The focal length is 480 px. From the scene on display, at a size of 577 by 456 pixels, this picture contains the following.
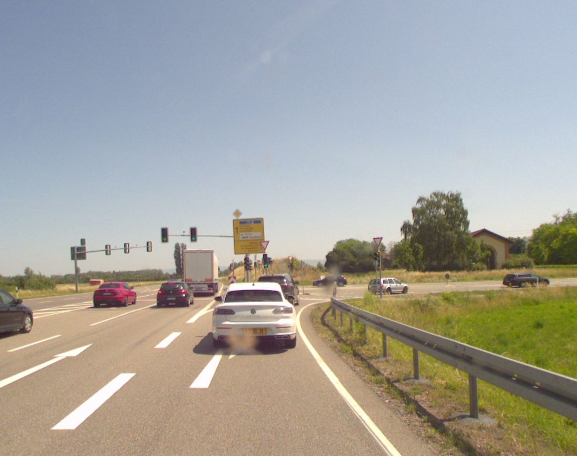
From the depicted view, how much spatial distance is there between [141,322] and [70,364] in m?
8.41

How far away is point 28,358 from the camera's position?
29.5 feet

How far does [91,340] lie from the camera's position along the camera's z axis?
38.9 ft

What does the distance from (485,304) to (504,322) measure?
7.62 meters

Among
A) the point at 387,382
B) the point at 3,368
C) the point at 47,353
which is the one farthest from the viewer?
the point at 47,353

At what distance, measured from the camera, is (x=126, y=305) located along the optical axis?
2667 centimetres

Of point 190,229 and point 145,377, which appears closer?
point 145,377

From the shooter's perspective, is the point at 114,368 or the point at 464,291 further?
the point at 464,291

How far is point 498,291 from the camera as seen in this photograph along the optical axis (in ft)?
152

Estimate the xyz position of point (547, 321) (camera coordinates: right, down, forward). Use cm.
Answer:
(1319, 487, 2668)

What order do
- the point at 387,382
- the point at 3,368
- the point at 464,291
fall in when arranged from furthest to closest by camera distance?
the point at 464,291, the point at 3,368, the point at 387,382

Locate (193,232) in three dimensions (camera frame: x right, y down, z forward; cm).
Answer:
(-852, 41, 4132)

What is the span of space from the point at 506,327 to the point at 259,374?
23.2 metres

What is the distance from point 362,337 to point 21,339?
8.96 m

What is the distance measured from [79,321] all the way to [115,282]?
9.75m

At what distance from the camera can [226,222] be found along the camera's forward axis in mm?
41104

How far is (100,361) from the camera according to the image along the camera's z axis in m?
8.66

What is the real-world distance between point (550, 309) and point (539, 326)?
10.0 m

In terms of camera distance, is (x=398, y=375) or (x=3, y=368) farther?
(x=3, y=368)

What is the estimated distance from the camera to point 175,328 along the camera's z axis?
14501mm

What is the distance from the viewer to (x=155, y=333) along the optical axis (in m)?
13.1

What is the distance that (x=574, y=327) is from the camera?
2627cm

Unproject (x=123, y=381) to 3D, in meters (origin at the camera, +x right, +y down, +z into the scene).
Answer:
(-2.51, 2.26, 6.86)
